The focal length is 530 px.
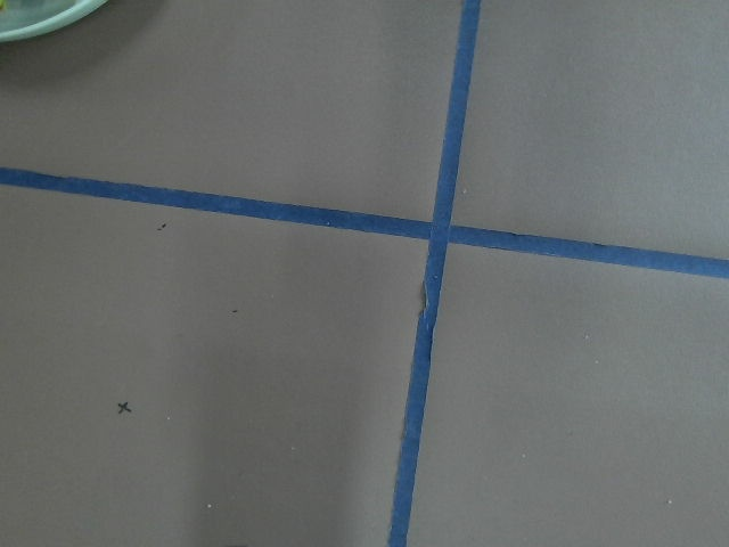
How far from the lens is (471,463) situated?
295 millimetres

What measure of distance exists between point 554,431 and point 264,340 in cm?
17.0

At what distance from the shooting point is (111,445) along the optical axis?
1.004 feet

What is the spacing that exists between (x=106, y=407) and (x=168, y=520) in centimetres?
7.4

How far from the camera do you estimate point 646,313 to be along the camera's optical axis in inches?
11.50

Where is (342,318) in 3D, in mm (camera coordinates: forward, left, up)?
(301, 14, -27)

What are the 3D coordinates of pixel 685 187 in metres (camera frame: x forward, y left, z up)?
(0.293, -0.178, 0.047)

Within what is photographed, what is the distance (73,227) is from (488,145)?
9.69 inches

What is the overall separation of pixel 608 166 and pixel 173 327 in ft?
0.867

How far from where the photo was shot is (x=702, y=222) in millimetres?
292

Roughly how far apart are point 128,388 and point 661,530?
311 millimetres

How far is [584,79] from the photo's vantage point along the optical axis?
29.7 centimetres

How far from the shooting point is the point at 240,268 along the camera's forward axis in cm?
30.5

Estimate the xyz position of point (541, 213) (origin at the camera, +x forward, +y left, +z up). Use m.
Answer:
(0.296, -0.099, 0.033)

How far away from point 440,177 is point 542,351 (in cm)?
11.4

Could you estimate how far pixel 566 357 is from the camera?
0.294m

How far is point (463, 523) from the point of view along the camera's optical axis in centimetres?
29.4

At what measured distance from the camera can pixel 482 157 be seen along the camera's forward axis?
299 millimetres
